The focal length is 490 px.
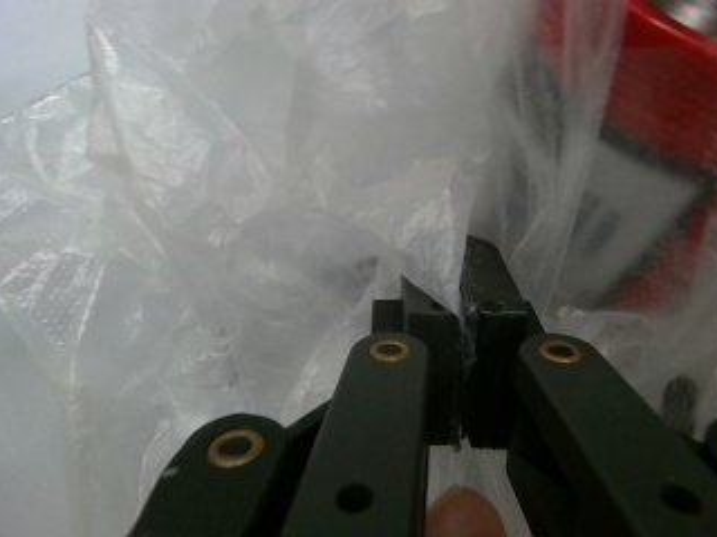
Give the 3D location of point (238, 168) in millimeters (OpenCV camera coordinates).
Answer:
(-33, -28, 138)

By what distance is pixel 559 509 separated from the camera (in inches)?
2.48

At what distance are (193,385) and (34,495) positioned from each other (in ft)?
0.126

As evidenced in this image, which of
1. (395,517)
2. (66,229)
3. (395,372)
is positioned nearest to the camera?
(395,517)

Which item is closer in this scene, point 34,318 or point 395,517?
point 395,517

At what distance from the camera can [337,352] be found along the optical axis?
103 millimetres

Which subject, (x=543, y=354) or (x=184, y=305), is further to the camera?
(x=184, y=305)

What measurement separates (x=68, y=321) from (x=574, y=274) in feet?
0.354

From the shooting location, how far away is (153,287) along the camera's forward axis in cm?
11.8

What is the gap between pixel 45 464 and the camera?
107mm

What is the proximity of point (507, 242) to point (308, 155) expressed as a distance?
0.204ft

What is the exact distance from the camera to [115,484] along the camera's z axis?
9.4 centimetres

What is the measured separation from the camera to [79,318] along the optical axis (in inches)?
4.28

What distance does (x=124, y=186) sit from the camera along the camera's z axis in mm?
133

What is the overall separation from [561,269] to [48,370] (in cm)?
10.8

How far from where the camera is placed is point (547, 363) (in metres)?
0.069

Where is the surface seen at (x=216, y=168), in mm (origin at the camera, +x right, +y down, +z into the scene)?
(-39, -28, 138)
